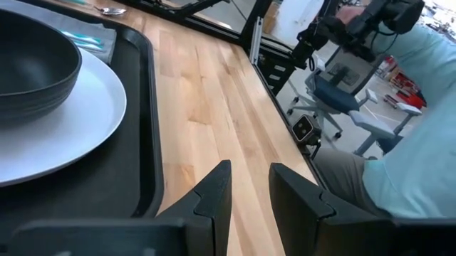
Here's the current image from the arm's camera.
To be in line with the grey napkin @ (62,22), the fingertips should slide 0.259 m left.
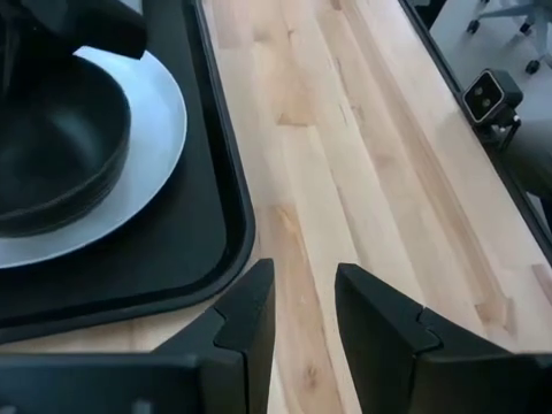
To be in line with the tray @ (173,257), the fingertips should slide 0.088 m left.
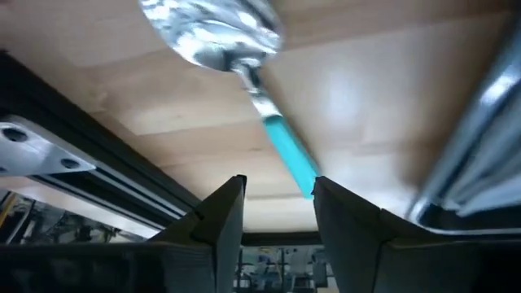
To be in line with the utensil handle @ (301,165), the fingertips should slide 0.018 m right.
